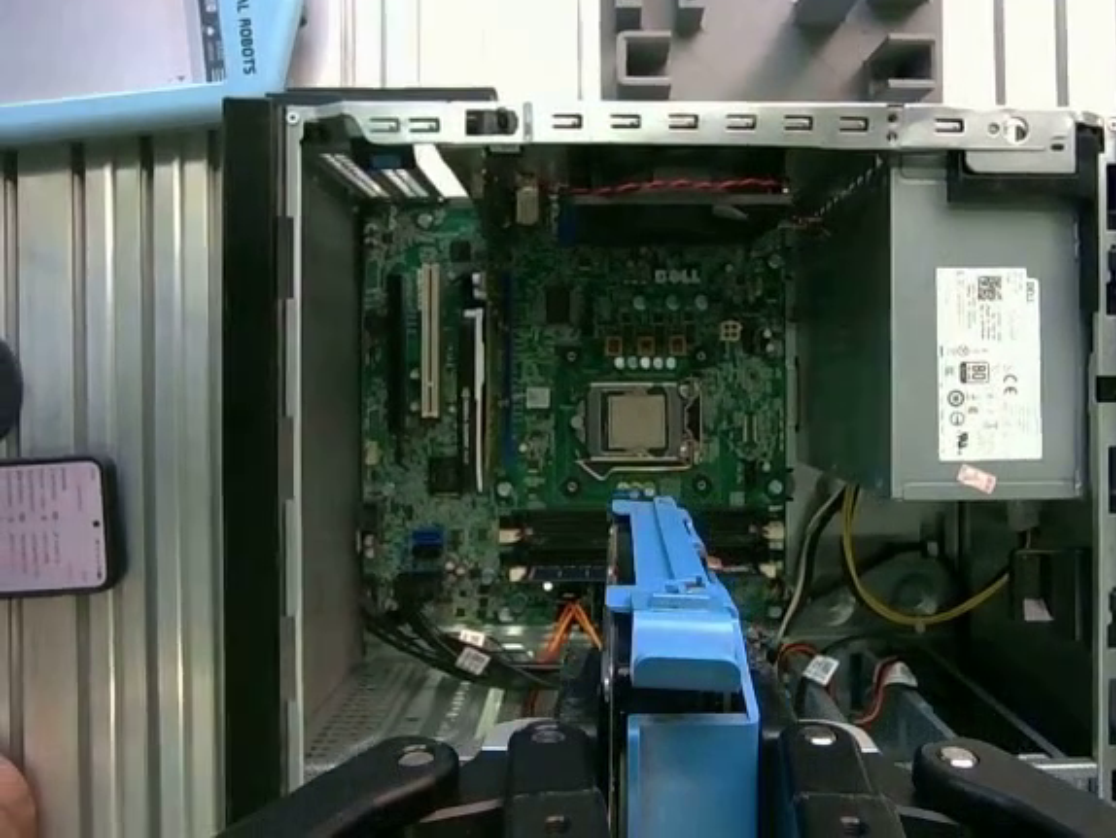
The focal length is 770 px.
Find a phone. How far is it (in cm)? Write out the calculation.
Pixel: (53, 523)
Edge pixels: (62, 457), (62, 595)
Size in pixels = 595 - 457 = 138 px
Physical size: about 8.0 cm
Distance = focal length * physical size / size in pixels = 770 * 8.0 / 138 = 44.6 cm
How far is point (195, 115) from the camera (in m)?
0.42
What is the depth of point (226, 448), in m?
0.28
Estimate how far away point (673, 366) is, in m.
0.44
